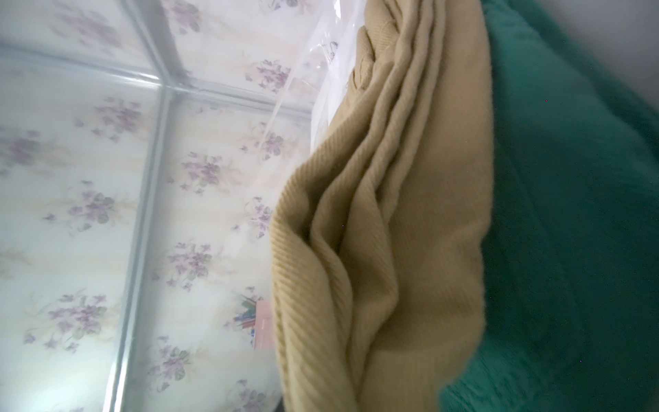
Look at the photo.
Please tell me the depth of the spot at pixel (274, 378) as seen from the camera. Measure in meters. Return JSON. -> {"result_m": 0.610}
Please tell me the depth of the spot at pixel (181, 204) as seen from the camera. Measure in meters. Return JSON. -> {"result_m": 0.601}
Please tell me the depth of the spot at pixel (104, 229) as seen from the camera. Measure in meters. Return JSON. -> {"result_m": 0.543}
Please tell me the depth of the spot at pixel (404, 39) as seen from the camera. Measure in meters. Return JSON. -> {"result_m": 0.104}
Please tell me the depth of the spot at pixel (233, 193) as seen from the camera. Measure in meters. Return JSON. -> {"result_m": 0.644}
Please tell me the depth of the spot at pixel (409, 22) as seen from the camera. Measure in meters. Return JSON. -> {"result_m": 0.106}
